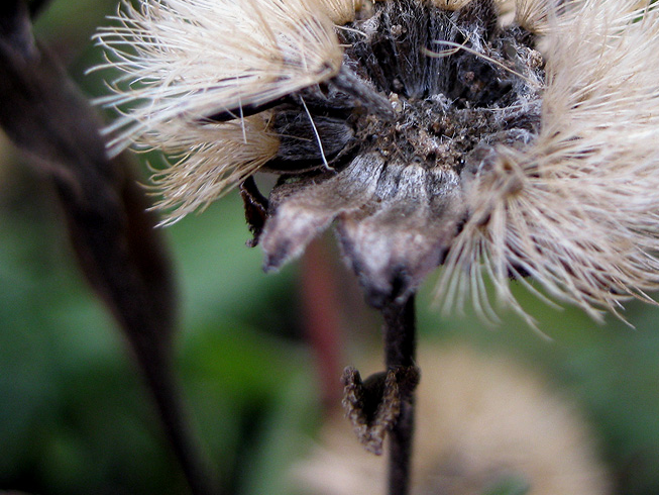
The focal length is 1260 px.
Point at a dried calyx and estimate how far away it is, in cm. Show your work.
Location: (398, 137)
Endpoints: (280, 265), (498, 19)
Size in the image = sqrt((498 - 280)**2 + (265 - 19)**2) = 329 px
Actual size ~ 1.3 cm
Distance from the camera = focal length * actual size / size in the image = 1260 * 1.3 / 329 = 5.0 cm
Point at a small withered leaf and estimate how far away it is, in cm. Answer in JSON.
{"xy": [376, 402], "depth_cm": 4.9}
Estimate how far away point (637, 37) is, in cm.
5.2
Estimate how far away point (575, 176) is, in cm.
5.0
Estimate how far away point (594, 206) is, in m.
0.049
